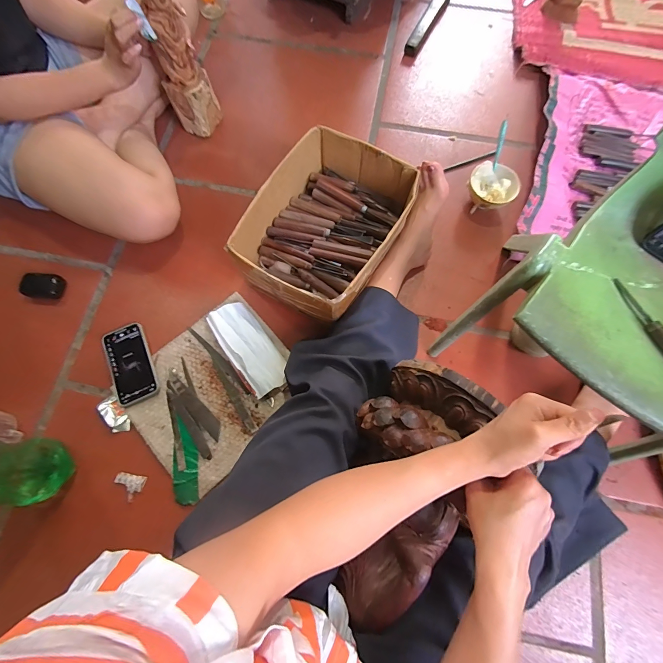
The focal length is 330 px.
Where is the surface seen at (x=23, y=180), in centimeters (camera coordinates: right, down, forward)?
(-60.8, -29.9, 64.6)

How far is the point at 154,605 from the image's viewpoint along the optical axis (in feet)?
0.634

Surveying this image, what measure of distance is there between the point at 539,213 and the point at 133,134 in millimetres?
894

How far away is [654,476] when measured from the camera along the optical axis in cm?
58.1

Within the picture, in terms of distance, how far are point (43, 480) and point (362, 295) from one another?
2.075 feet

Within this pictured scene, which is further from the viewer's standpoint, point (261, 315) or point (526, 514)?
point (261, 315)

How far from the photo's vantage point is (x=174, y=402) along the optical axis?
2.046 feet

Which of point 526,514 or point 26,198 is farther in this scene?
point 26,198

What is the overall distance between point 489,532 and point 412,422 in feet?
0.426

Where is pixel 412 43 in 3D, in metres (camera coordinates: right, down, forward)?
(0.220, -0.779, 0.883)

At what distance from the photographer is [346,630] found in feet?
1.222

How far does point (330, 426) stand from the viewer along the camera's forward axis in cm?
46.2

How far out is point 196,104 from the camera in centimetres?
72.7

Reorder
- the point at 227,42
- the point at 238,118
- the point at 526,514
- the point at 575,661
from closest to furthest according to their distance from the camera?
the point at 526,514, the point at 575,661, the point at 238,118, the point at 227,42

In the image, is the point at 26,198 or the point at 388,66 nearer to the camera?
the point at 26,198

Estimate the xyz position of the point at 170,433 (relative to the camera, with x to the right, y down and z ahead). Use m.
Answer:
(-0.298, 0.187, 0.604)

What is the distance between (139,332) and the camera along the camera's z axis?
65.0 cm

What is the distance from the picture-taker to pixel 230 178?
0.775 m

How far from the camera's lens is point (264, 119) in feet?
2.703

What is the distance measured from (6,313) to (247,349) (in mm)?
486

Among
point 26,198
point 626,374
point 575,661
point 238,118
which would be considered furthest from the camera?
point 238,118

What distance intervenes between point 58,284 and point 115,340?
18.3 cm

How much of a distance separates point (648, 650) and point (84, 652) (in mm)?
795
